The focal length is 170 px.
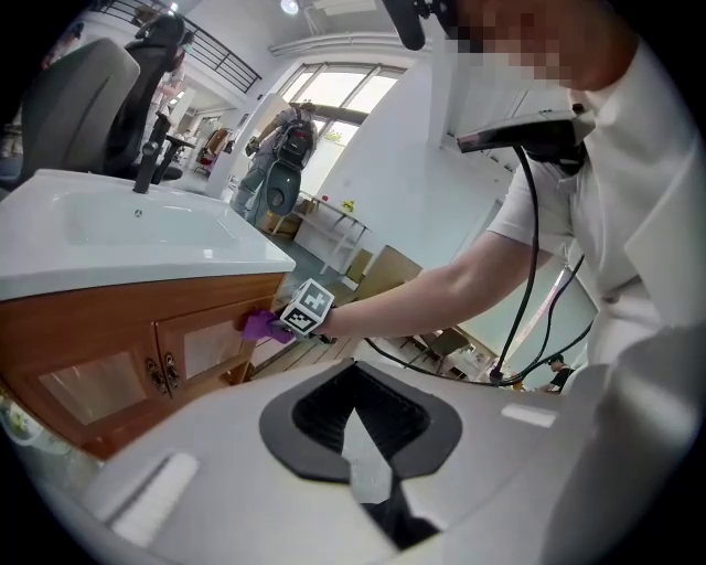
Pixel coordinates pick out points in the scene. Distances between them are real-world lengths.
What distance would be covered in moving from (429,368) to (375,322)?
2.454m

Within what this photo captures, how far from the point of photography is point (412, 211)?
2.349 m

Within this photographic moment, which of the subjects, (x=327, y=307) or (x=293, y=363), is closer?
(x=327, y=307)

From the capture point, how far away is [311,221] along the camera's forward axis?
253.1cm

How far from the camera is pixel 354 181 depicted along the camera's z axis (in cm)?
251.7

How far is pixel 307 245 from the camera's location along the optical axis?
2.668 meters

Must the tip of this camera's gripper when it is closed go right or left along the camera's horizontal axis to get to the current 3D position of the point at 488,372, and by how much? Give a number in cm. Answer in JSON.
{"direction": "right", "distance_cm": 197.5}

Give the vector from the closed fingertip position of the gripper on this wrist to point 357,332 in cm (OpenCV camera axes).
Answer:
(0.0, 5.1, 21.5)

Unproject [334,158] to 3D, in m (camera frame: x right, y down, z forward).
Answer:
(-0.357, -2.310, 2.721)

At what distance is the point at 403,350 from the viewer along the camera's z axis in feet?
7.602

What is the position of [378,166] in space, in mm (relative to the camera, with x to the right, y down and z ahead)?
(408, -1858, 2374)

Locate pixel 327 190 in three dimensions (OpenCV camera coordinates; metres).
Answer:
(-0.462, -1.568, 2.665)

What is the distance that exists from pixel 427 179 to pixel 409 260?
4.305ft

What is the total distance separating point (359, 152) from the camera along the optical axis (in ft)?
7.954

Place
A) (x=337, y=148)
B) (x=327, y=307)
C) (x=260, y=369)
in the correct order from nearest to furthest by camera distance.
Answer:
(x=327, y=307)
(x=260, y=369)
(x=337, y=148)

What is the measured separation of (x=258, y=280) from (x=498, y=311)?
2952 millimetres

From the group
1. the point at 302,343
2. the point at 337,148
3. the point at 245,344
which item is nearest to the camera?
the point at 245,344

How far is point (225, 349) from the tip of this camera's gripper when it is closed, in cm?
47.5

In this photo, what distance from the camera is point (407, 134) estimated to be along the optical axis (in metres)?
2.154

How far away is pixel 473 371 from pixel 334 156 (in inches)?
177.51

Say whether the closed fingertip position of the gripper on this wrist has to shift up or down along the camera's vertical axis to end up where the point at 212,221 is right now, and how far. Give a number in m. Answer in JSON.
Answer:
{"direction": "up", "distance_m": 0.221}

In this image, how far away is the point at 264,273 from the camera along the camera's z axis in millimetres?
353

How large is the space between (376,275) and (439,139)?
231.2 cm

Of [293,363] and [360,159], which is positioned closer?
[293,363]

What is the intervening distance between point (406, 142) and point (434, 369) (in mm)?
3581

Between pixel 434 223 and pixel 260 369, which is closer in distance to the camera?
pixel 260 369

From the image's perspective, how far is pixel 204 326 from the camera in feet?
0.890
